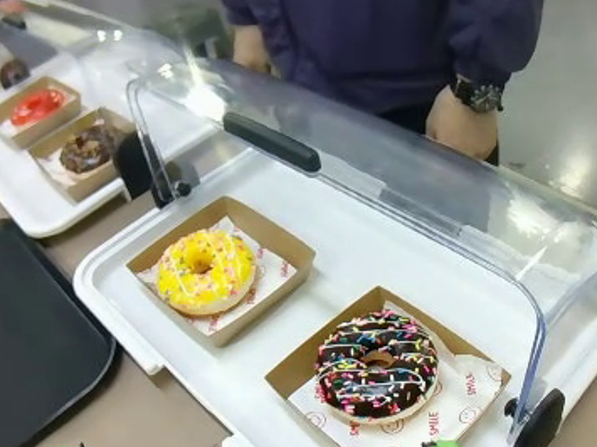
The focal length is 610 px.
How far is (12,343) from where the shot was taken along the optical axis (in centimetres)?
56.9

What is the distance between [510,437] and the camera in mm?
371

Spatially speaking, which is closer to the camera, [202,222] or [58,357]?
[58,357]

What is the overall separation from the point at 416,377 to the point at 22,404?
358 mm

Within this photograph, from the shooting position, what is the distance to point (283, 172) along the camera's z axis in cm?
69.7

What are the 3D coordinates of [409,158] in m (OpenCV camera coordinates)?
(0.073, -0.043, 0.397)

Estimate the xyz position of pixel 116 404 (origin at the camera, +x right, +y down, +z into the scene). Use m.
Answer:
(-0.159, 0.156, 0.499)

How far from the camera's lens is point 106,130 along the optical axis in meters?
0.778

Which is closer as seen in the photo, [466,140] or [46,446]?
[46,446]

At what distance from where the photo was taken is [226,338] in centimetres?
51.7

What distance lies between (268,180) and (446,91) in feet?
0.841

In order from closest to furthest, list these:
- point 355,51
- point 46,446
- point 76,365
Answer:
point 46,446, point 76,365, point 355,51

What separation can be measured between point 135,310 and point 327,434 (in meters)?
0.237

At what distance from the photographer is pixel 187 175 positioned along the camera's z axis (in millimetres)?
639

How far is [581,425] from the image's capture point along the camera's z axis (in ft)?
1.358

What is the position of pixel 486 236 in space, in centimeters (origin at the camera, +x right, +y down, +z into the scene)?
(11.0, 0.6, 34.4)

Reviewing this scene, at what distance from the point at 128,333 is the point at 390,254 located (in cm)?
25.5

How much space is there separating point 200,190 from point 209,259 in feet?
0.420

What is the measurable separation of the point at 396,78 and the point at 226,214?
0.981ft

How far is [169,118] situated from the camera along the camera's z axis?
1.951 feet

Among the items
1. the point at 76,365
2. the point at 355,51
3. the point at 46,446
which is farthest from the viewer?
the point at 355,51

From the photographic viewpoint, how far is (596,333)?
44.6 cm

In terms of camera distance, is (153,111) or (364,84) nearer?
(153,111)
